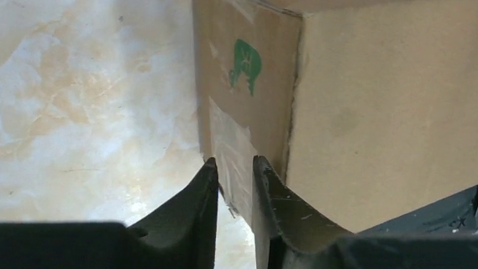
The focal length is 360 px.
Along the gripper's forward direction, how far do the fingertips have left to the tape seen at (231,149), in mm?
31 mm.
